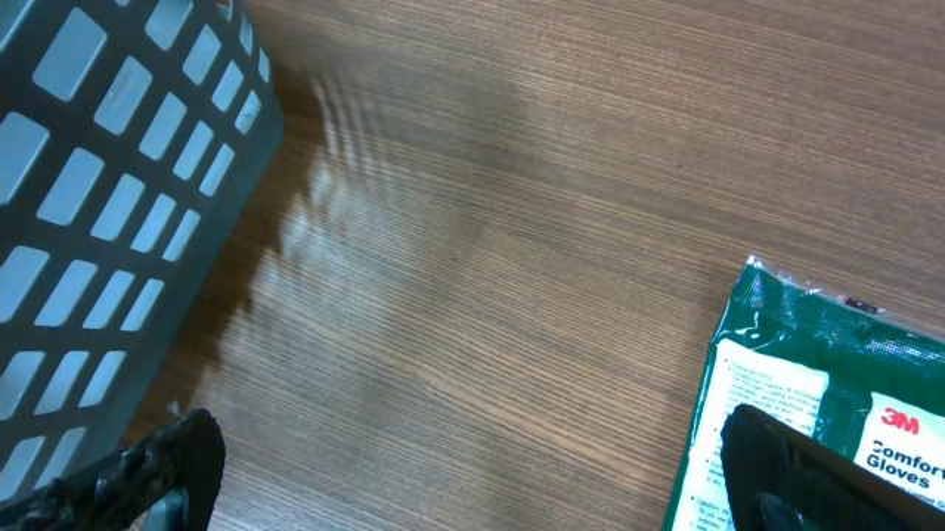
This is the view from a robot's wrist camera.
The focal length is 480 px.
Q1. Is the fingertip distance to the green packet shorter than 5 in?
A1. No.

